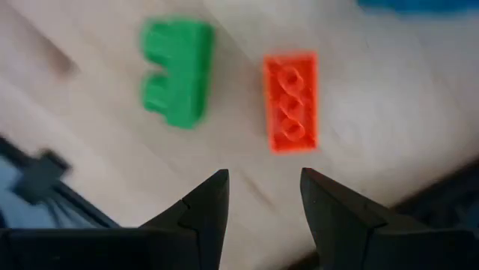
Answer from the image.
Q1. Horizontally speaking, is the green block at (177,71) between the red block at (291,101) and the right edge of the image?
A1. no

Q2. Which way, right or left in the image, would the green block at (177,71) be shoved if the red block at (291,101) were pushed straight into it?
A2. left

